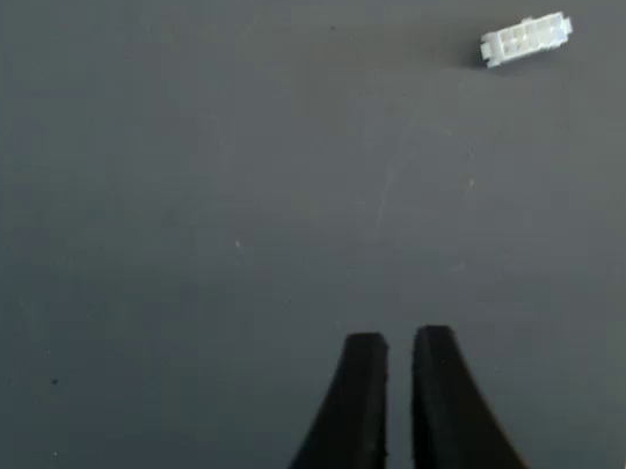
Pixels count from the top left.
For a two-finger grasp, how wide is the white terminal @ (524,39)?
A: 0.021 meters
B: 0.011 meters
B: 0.011 meters
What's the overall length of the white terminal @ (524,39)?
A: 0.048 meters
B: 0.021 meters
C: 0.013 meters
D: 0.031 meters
D: 0.031 meters
